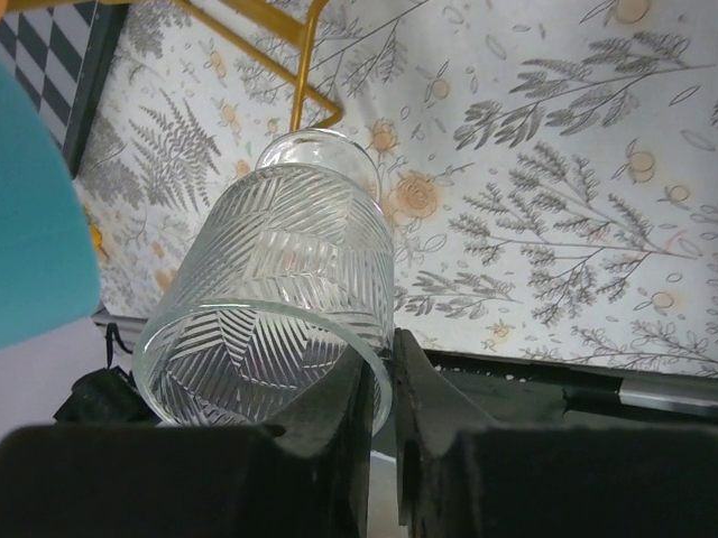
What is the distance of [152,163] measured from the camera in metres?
0.451

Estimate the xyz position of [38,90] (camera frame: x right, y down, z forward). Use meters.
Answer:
(-0.298, -0.167, 0.467)

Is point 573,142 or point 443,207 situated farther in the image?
point 443,207

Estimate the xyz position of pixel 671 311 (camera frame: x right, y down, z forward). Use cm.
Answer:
(14.9, 2.0, 22.2)

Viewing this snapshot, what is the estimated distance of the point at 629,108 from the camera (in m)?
0.191

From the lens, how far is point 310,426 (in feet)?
0.244

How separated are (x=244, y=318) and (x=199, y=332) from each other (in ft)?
0.050

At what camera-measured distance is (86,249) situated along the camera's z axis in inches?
4.92

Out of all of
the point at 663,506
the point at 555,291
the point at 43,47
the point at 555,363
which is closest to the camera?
the point at 663,506

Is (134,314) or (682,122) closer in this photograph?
(682,122)

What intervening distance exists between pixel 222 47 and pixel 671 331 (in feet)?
1.016

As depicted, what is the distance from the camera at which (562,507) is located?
0.029 m

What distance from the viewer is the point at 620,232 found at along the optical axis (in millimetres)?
218

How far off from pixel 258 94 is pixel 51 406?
74.4cm

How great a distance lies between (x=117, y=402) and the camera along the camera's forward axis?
55.9 centimetres

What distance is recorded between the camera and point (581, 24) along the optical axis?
187 mm

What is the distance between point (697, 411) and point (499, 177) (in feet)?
0.516

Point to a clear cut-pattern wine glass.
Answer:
(277, 281)
